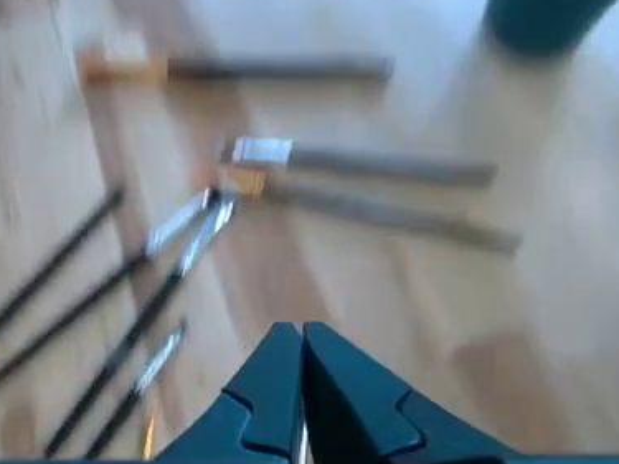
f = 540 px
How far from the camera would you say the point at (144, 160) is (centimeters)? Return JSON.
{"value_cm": 29.0}
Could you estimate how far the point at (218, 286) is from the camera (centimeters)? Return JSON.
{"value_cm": 26.0}
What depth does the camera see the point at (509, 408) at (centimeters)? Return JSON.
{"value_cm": 23.9}
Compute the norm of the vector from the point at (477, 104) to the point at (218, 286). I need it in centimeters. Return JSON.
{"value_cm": 17.6}
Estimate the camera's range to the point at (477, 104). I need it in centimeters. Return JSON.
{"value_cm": 30.9}
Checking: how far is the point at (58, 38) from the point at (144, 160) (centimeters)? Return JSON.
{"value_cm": 11.4}
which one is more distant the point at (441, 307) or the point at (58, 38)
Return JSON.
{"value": "point at (58, 38)"}
